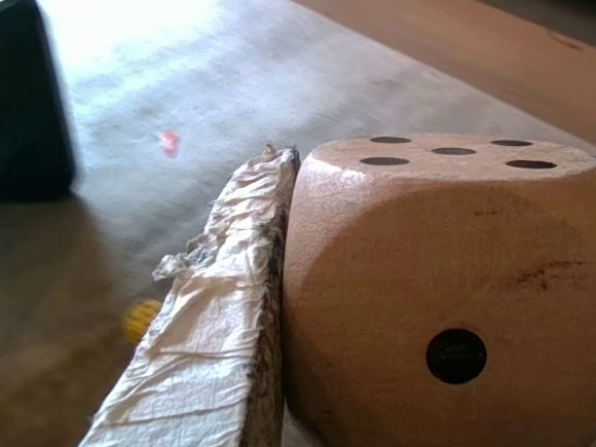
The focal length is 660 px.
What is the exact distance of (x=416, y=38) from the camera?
4.927 ft

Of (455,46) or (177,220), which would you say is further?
(455,46)

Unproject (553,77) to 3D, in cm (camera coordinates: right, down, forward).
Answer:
(54.1, -31.0, 134.2)

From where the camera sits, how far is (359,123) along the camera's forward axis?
4.062 feet

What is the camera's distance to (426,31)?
1.522 m

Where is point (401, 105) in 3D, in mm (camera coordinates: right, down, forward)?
(207, -236, 1309)

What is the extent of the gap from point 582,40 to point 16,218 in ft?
4.004

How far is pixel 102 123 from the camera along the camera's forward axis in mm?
1359

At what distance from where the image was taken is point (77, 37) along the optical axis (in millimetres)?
1627

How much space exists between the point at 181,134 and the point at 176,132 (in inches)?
0.55

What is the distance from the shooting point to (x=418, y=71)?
4.575 ft

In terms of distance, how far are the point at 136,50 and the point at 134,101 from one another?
21.0cm

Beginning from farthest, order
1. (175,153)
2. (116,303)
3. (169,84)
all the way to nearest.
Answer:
(169,84)
(175,153)
(116,303)

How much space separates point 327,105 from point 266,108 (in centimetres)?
12.1

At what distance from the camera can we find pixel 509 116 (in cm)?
125.4

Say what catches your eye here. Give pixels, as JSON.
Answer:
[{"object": "matt wooden beige die", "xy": [459, 313]}]

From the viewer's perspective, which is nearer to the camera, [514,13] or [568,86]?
[568,86]

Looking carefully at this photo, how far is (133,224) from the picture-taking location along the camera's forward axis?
1.129 meters
